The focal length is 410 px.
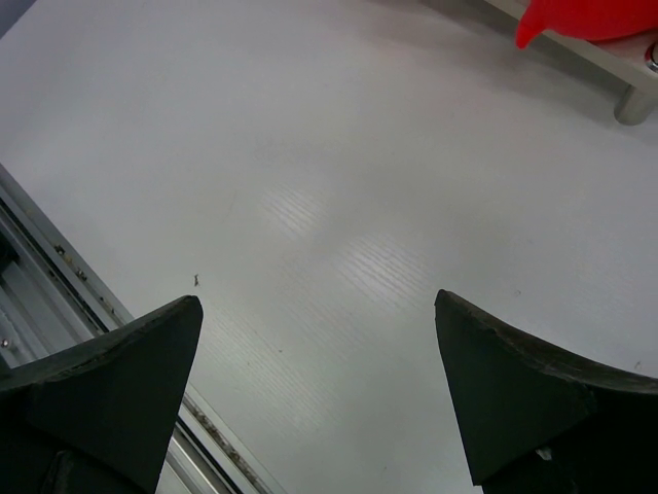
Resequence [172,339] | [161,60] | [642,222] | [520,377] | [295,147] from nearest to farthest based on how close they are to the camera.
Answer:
[520,377] → [172,339] → [642,222] → [295,147] → [161,60]

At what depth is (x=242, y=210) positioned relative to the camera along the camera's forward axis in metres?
0.412

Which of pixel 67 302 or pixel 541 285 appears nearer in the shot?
pixel 541 285

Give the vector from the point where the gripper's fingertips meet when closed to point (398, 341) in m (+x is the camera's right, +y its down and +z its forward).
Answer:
(0.060, 0.055, 0.184)

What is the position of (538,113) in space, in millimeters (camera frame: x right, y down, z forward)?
(185, -122, 360)

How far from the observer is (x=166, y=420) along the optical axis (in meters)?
0.118

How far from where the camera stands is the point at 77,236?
0.462 metres

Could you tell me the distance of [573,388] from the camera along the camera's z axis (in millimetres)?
64

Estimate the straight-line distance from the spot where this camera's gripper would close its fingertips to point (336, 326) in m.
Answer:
0.206

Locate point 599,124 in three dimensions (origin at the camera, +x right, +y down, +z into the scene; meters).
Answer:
(0.230, -0.107, 0.343)

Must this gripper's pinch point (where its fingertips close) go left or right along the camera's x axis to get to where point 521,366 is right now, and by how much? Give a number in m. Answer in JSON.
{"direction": "right", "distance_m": 0.043}

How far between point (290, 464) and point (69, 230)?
0.364 m

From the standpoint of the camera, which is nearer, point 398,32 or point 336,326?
point 336,326

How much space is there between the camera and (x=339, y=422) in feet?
1.069

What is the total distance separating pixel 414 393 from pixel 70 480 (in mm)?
276

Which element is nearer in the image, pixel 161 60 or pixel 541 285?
pixel 541 285

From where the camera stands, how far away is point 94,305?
42.7 cm

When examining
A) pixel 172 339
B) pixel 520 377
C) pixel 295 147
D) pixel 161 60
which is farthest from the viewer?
pixel 161 60

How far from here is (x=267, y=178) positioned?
0.415m

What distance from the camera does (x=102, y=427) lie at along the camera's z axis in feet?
0.282

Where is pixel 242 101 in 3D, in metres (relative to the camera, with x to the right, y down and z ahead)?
(-0.100, -0.167, 0.456)

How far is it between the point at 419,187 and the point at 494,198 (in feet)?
0.210

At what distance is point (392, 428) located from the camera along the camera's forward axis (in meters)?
0.314

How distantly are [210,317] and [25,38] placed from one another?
0.569 metres

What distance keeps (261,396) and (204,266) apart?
0.460 feet

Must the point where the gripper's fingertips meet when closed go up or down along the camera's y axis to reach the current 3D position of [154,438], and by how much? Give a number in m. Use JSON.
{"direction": "down", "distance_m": 0.033}

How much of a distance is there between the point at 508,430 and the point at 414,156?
32.0 centimetres
